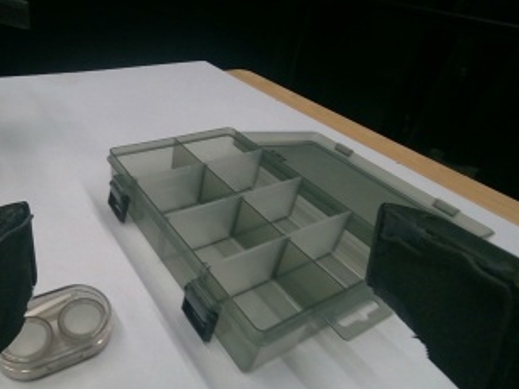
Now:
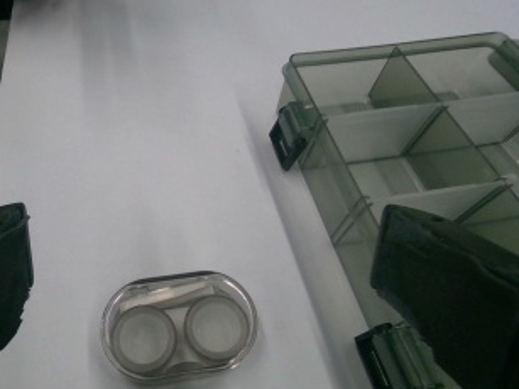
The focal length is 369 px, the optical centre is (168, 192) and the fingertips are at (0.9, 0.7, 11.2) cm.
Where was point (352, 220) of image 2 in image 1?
[166, 239]
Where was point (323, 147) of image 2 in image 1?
[141, 199]
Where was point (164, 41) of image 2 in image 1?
[22, 155]
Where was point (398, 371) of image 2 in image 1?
[199, 304]
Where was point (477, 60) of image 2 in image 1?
[226, 144]
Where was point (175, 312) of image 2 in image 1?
[51, 317]
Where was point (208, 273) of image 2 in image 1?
[73, 285]
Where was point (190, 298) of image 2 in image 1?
[61, 305]
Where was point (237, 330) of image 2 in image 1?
[97, 318]
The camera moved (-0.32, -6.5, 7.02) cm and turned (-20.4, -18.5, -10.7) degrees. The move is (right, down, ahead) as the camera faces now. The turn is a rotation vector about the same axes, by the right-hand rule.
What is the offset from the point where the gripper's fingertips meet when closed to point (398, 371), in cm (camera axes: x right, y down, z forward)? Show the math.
Same point in image 1: (199, 304)
Lens distortion: small
Corrected for the turn = (199, 304) rotated by (20.4, 18.5, 10.7) degrees = (313, 188)
Disparity in y = 188 − 371 = -183 px
Pixels from centre = 188 − 192 = -4 px
Depth = (focal length × move down − pixels from centre × move ahead) / disparity = (369 × (-6.5) − (-4) × 7.02) / (-183) = (-2398.5 − (-28.08)) / (-183) = -2370.42 / (-183) = 13.0 cm
Right of the camera = (x − centre x) × depth / focal length = (398 − 168) × 13.0 / 369 = 8.1 cm
Down from the camera = (y − centre y) × depth / focal length = (371 − 192) × 13.0 / 369 = 6.3 cm
Offset = (right, down, depth) − fingertips = (8.1, 6.3, 13.0) − (0.9, 0.7, 11.2) = (7.2, 5.6, 1.8) cm
Between the fingers? no
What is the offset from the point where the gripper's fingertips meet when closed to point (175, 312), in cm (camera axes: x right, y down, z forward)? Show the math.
Same point in image 1: (51, 317)
Lens distortion: small
Corrected for the turn = (51, 317) rotated by (20.4, 18.5, 10.7) degrees = (169, 167)
Disparity in y = 167 − 312 = -145 px
Pixels from centre = 167 − 192 = -25 px
Depth = (focal length × move down − pixels from centre × move ahead) / disparity = (369 × (-6.5) − (-25) × 7.02) / (-145) = (-2398.5 − (-175.5)) / (-145) = -2223 / (-145) = 15.3 cm
Right of the camera = (x − centre x) × depth / focal length = (175 − 168) × 15.3 / 369 = 0.3 cm
Down from the camera = (y − centre y) × depth / focal length = (312 − 192) × 15.3 / 369 = 5.0 cm
Offset = (right, down, depth) − fingertips = (0.3, 5.0, 15.3) − (0.9, 0.7, 11.2) = (-0.6, 4.3, 4.1) cm
Between the fingers? no
